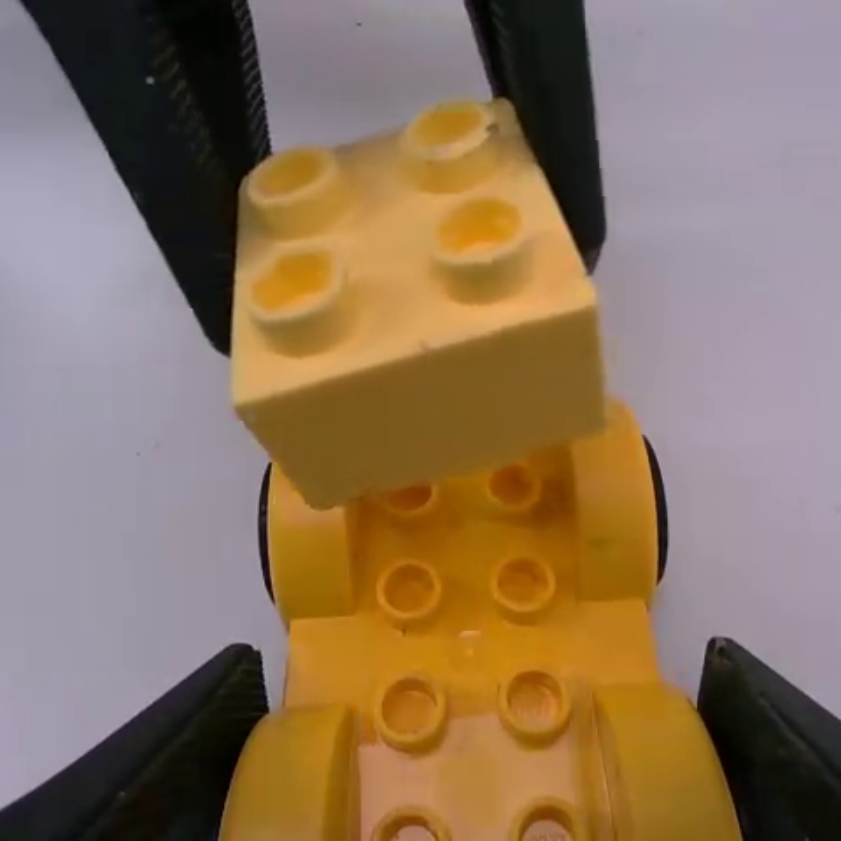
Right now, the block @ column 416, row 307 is 6 cm from the gripper tips.
